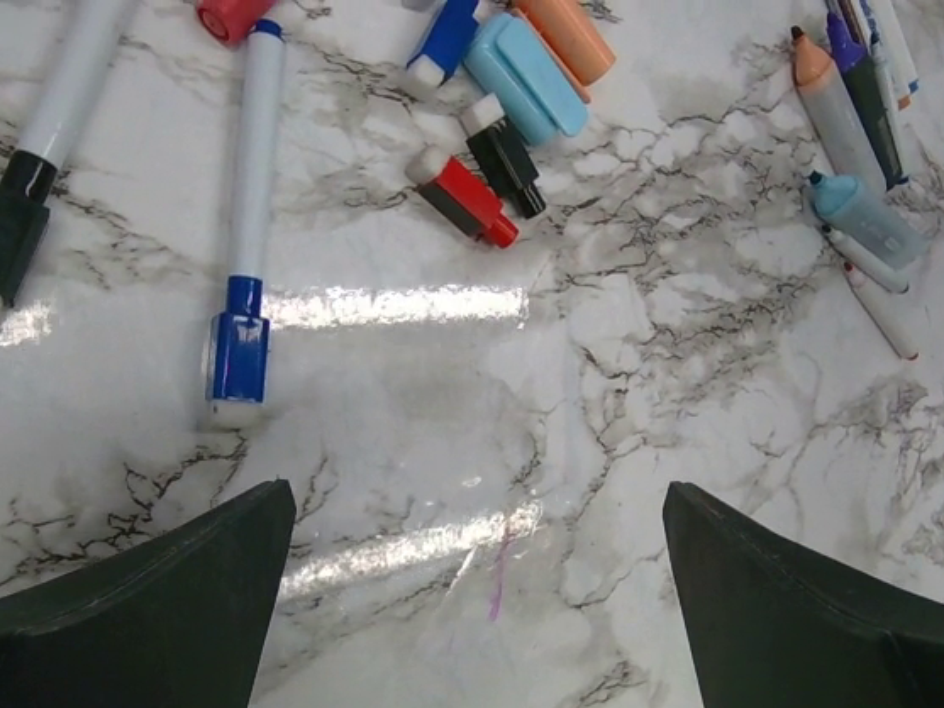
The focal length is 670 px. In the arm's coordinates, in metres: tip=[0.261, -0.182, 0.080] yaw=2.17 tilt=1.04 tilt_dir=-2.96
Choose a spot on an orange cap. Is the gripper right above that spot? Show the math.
Orange cap: pixel (571, 41)
Going straight down, the gripper lands at: (360, 481)
Offset right in the image ≈ 0.064 m
Offset up in the image ≈ 0.149 m
Image right, in the arm's axes = (cos(yaw), sin(yaw)) = (cos(2.17), sin(2.17)) = (-0.564, 0.826)
Image up, in the arm's axes = (-sin(yaw), cos(yaw)) = (-0.826, -0.564)
Move = offset right · image right + offset up · image up = 0.064 · (-0.564, 0.826) + 0.149 · (-0.826, -0.564) = (-0.159, -0.031) m
New position = tip + move = (0.261, -0.182) + (-0.159, -0.031) = (0.102, -0.213) m
Distance to move = √((-0.159)² + (-0.031)²) = 0.162 m
Lined up (within 0.02 m)? 0.162 ≥ 0.02, so no
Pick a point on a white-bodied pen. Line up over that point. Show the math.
White-bodied pen: pixel (877, 304)
Going straight down, the gripper lands at: (360, 481)
Offset right in the image ≈ 0.311 m
Offset up in the image ≈ 0.089 m
Image right, in the arm's axes = (cos(yaw), sin(yaw)) = (cos(2.17), sin(2.17)) = (-0.564, 0.826)
Image up, in the arm's axes = (-sin(yaw), cos(yaw)) = (-0.826, -0.564)
Move = offset right · image right + offset up · image up = 0.311 · (-0.564, 0.826) + 0.089 · (-0.826, -0.564) = (-0.249, 0.207) m
New position = tip + move = (0.261, -0.182) + (-0.249, 0.207) = (0.012, 0.025) m
Distance to move = √((-0.249)² + 0.207²) = 0.324 m
Lined up to begin with (within 0.02 m)? 0.324 ≥ 0.02, so no
